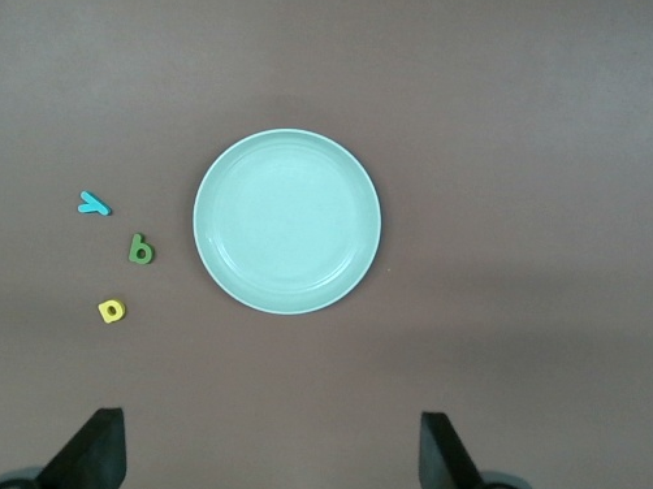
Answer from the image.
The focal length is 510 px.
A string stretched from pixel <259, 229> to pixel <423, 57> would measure 9.9 in.
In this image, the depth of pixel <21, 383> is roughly 23.1 in.
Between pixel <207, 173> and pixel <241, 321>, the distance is 6.9 in.
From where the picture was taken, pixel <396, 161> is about 21.6 in away.
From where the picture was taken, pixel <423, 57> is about 20.8 in away.
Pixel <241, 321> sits 22.8 in from the camera.
